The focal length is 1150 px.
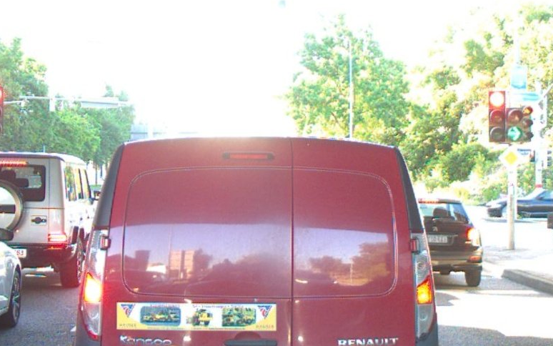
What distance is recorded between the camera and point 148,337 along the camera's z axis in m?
5.04

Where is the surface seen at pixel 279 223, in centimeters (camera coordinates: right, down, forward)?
(1, 21, 511)

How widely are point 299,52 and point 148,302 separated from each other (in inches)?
2827

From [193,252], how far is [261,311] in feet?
1.28

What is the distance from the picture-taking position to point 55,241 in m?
16.9

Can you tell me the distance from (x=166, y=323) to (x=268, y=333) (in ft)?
1.47

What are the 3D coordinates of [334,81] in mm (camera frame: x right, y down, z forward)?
(3799, -5627, 75342)

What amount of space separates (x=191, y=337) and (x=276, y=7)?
21.6m

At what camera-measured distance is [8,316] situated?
12.5 m

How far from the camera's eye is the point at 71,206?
17.2m

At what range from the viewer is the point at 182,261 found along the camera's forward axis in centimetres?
503

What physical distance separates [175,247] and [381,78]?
225 feet

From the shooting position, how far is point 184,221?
5057mm

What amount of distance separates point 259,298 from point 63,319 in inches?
351

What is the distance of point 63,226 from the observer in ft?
55.8

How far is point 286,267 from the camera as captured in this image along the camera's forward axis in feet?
16.6

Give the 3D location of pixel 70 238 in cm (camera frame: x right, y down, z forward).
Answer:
(-307, 92, 1709)

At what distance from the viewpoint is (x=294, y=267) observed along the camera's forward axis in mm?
5065
